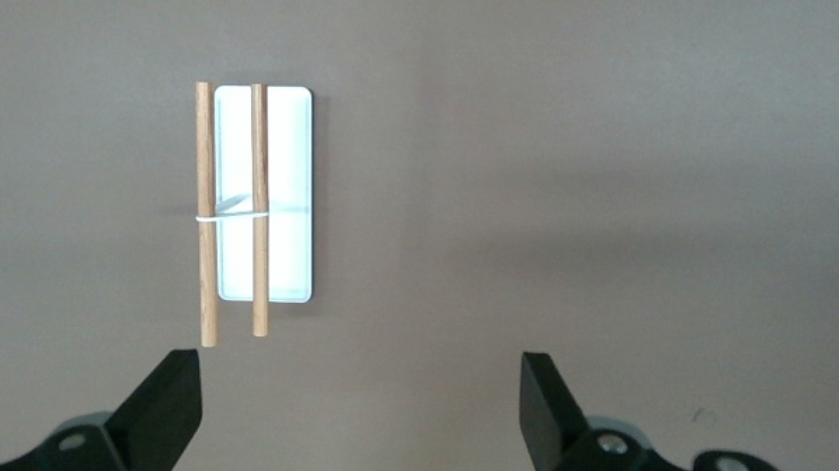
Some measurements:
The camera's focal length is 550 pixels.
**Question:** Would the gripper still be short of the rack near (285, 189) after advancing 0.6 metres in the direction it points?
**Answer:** No

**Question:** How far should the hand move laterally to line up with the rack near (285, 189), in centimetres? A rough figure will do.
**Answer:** 11 centimetres to the left, roughly.

